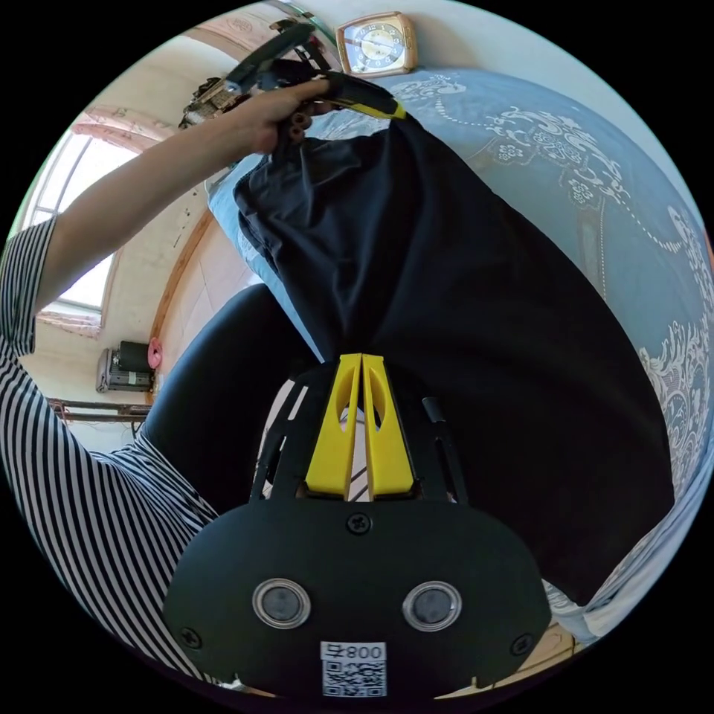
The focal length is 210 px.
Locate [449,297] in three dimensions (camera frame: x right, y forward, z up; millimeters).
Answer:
(92, 188, 64)

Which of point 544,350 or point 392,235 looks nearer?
point 544,350

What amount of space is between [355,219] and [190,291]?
286.0 centimetres

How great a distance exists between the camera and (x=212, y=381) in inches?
11.48

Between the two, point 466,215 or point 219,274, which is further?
point 219,274

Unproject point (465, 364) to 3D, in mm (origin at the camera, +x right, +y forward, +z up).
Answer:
(101, 178, -1)

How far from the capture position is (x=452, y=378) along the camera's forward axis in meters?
0.181

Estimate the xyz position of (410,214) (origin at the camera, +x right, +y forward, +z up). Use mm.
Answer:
(65, 208, 176)

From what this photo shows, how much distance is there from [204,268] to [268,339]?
2.549 m

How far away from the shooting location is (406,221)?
211mm

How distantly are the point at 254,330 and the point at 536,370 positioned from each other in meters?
0.387

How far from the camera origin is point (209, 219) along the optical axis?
2083mm

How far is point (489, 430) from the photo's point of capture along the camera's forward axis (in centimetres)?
16.3

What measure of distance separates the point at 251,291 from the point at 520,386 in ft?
1.413

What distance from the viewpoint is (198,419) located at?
0.273 metres

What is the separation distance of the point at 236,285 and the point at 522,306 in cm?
185.9

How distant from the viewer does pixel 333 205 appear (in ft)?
0.913

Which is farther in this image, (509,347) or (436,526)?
(509,347)

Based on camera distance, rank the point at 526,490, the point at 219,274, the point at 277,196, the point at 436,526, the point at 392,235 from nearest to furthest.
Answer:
the point at 436,526 → the point at 526,490 → the point at 392,235 → the point at 277,196 → the point at 219,274

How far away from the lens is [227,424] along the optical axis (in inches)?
11.66

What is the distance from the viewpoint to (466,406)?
172mm

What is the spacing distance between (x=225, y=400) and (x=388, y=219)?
354 millimetres

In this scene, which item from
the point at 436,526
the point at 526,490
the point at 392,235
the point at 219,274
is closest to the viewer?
the point at 436,526
